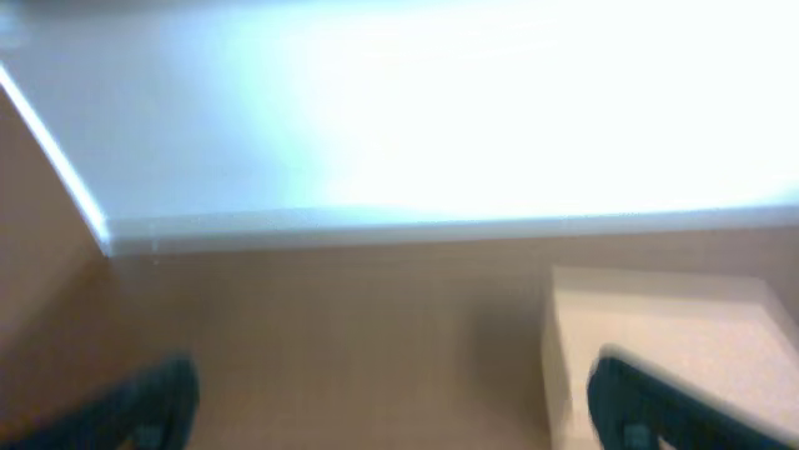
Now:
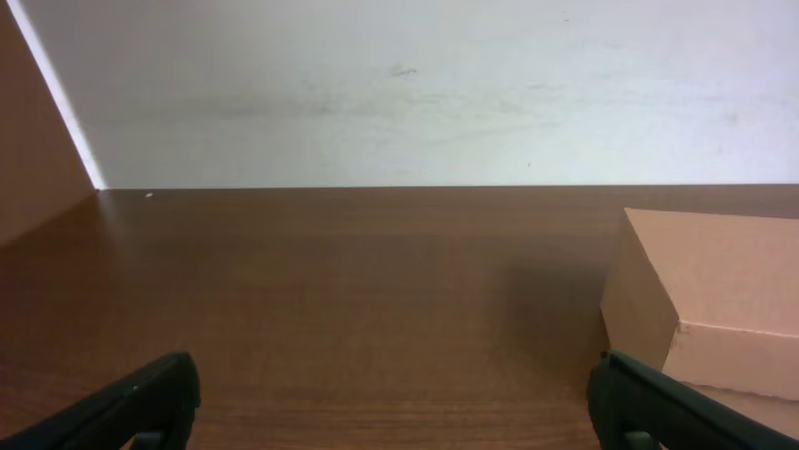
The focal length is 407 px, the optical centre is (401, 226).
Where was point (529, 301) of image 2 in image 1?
[486, 343]
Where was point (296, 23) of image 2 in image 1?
[273, 104]
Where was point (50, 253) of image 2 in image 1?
[86, 326]
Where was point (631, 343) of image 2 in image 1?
[552, 387]
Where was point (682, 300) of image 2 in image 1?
[574, 375]
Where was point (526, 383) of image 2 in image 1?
[483, 417]
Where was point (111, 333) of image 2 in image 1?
hidden
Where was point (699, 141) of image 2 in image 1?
[624, 174]
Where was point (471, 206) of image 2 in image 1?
[439, 246]
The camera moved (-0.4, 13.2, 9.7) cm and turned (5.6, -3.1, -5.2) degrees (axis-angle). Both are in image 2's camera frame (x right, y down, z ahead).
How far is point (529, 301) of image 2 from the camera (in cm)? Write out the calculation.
Match in image 1: (486, 343)
Lens distortion: small
With the camera's turn undone = (486, 343) rotated by (-5.6, 3.1, 5.2) degrees = (499, 398)
Parallax in y = 398 − 301 = 97 px
Pixels from centre = 398 − 226 = 172 px
Depth = (focal length × move down − pixels from centre × move ahead) / parallax = (407 × 13.2 − 172 × 9.7) / 97 = (5372.4 − 1668.4) / 97 = 3704 / 97 = 38.2 cm
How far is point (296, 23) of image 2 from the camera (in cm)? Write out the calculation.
Match in image 1: (273, 104)
Lens distortion: small
With the camera's turn undone = (273, 104) rotated by (-5.6, 3.1, 5.2) degrees = (309, 138)
Parallax in y = 138 − 23 = 115 px
Pixels from centre = 138 − 226 = -88 px
Depth = (focal length × move down − pixels from centre × move ahead) / parallax = (407 × 13.2 − (-88) × 9.7) / 115 = (5372.4 − (-853.6)) / 115 = 6226 / 115 = 54.1 cm
